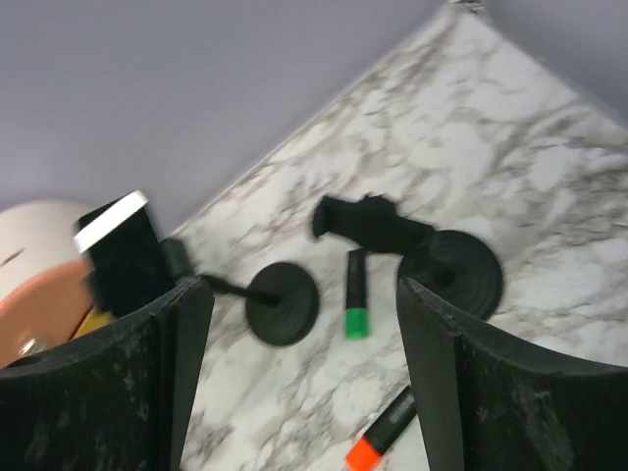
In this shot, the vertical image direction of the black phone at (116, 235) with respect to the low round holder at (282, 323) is up.
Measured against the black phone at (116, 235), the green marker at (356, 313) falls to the right in the image.
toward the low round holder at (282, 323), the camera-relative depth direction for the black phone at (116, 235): farther
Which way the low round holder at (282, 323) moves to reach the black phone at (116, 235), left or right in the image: left.
